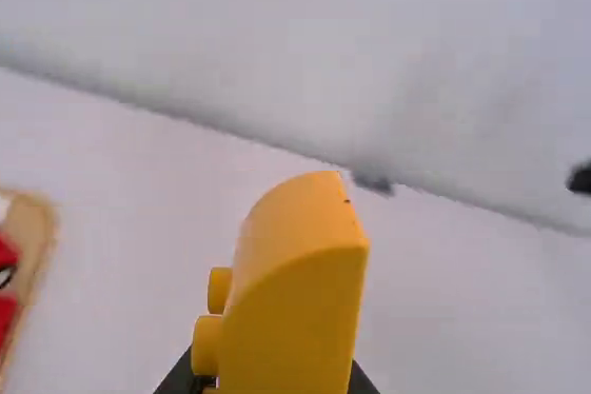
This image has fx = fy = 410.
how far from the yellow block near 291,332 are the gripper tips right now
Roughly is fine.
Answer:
Around 3 centimeters to the yellow block near 291,332.
